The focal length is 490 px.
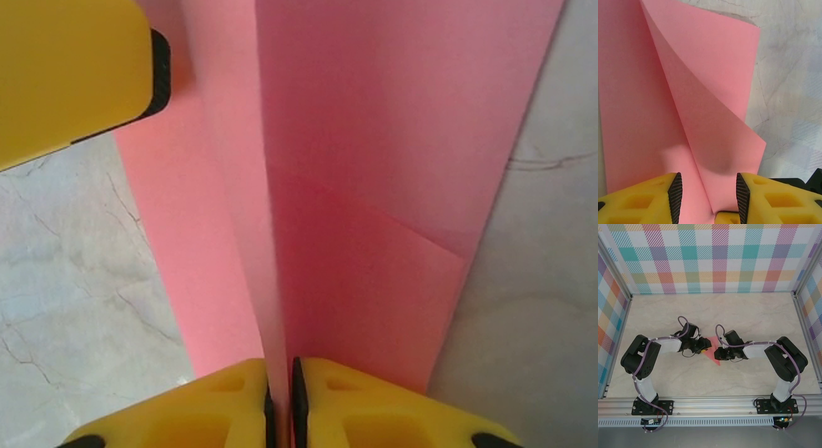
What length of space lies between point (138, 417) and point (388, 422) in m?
0.036

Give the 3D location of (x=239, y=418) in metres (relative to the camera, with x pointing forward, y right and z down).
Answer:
(0.069, -0.008, 0.027)

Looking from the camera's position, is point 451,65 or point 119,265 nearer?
point 451,65

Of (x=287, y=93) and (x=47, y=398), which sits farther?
(x=47, y=398)

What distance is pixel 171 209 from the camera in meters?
0.112

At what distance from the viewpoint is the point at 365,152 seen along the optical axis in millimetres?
80

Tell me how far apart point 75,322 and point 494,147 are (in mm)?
127

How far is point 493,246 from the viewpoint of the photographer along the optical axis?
7.4 centimetres

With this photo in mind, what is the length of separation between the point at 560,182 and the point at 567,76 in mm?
14

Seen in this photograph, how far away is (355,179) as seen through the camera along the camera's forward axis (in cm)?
8.2

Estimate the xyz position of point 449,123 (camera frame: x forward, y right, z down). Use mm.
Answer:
(73, 22, -15)

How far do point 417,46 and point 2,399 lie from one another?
19.4cm

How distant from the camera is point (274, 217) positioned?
0.093m

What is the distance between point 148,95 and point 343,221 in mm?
38

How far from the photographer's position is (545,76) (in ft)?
0.219

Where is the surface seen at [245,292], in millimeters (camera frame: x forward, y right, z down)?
(101, -11, 14)

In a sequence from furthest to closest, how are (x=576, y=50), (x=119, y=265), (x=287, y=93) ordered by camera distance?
1. (x=119, y=265)
2. (x=287, y=93)
3. (x=576, y=50)

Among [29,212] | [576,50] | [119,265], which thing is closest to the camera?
[576,50]

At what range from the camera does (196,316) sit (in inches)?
4.42

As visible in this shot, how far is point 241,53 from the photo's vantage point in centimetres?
9.2

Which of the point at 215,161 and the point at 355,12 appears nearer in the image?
the point at 355,12

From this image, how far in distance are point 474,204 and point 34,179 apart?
0.134 meters

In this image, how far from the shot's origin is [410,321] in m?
0.081
